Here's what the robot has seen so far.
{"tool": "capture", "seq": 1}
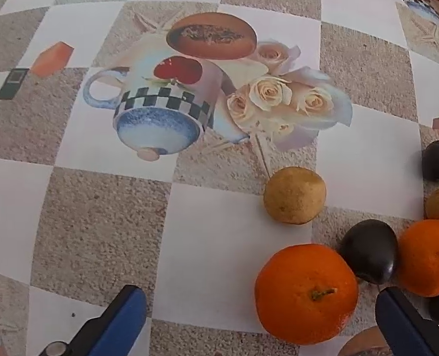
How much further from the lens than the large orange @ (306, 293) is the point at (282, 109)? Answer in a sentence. Behind the large orange @ (306, 293), at a greater camera distance, sits the point at (282, 109), by 2.2in.
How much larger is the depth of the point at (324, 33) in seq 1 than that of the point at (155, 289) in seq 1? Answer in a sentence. The extra depth of the point at (324, 33) in seq 1 over the point at (155, 289) in seq 1 is 1.7in.
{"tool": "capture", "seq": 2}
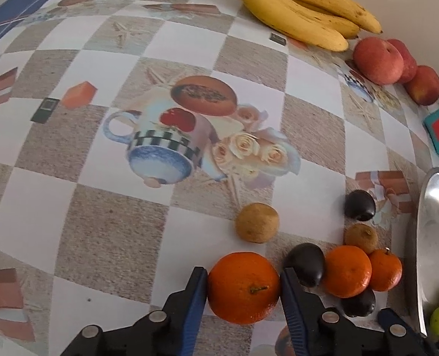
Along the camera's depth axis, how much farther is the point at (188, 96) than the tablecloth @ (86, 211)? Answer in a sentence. The distance from the camera to the point at (188, 96) exceeds that to the tablecloth @ (86, 211) by 1.8in.
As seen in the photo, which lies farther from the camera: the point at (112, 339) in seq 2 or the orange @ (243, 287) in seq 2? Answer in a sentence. Of the point at (112, 339) in seq 2 and the orange @ (243, 287) in seq 2, the one sitting further away is the orange @ (243, 287) in seq 2.
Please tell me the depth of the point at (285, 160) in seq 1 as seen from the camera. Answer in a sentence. The estimated depth of the point at (285, 160) in seq 1 from the camera is 5.5in.
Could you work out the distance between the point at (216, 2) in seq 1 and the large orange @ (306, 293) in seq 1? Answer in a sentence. From the point at (216, 2) in seq 1 to the large orange @ (306, 293) in seq 1 it is 7.0in.
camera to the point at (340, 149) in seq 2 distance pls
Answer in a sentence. The distance from the camera to the point at (340, 149) in seq 2 is 7.4in.
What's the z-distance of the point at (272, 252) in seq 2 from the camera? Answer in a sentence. Looking through the camera, the point at (272, 252) in seq 2 is about 5.7in away.
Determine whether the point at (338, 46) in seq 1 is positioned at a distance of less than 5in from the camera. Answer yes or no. No.
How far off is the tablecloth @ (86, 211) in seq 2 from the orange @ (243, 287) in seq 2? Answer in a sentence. The segment joining the orange @ (243, 287) in seq 2 and the tablecloth @ (86, 211) in seq 2 has a length of 4.2in.
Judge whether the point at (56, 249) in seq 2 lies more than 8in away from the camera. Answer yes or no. No.
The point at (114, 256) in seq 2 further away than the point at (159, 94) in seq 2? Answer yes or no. No.
